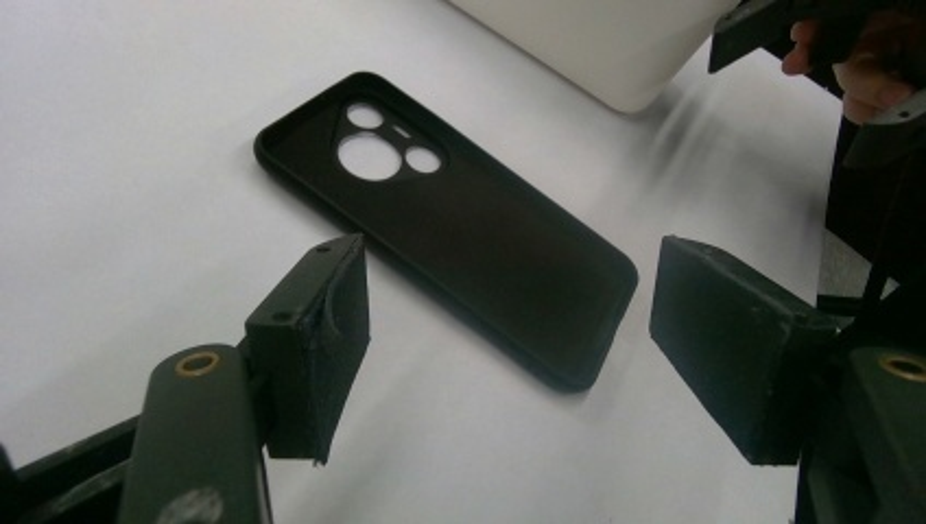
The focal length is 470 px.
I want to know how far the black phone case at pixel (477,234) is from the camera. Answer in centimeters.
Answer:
About 20.9 centimeters from the camera.
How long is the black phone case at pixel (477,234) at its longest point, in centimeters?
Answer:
Looks like 16.8 centimeters.
